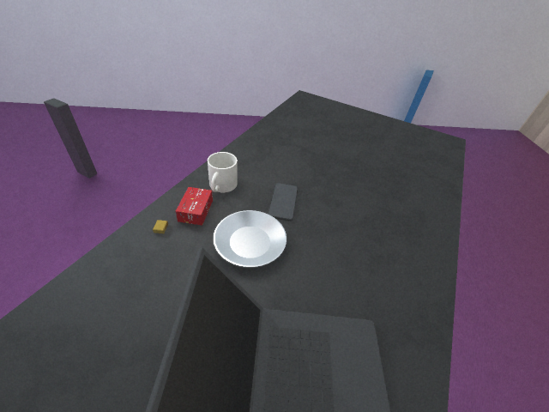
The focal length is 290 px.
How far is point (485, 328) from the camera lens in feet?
5.253

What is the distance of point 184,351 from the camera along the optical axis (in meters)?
0.354

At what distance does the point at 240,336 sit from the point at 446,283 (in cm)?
49.1

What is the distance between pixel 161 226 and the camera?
0.692m

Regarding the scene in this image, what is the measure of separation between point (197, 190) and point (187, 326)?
445 mm

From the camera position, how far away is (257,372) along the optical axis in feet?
1.591

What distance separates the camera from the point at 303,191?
0.851m

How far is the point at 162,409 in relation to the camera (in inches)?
12.00

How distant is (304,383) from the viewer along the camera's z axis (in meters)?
0.479

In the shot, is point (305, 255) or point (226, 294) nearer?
point (226, 294)

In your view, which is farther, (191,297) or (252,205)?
(252,205)

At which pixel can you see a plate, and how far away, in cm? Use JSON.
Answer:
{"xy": [250, 239], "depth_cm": 70.0}

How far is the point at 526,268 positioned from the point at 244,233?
2181mm

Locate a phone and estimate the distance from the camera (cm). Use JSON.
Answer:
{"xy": [283, 202], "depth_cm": 79.9}

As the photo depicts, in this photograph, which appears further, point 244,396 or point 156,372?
point 156,372

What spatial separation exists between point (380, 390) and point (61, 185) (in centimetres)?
243.0

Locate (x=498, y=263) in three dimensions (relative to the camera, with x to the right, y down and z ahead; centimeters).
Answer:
(152.0, 38.6, 194.9)

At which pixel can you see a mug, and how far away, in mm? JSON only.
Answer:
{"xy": [222, 175], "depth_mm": 775}

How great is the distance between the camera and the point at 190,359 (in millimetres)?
360

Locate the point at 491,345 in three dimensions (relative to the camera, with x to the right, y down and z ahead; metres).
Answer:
(1.155, 0.743, 1.534)

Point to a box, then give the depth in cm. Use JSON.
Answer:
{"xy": [194, 206], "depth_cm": 71.5}
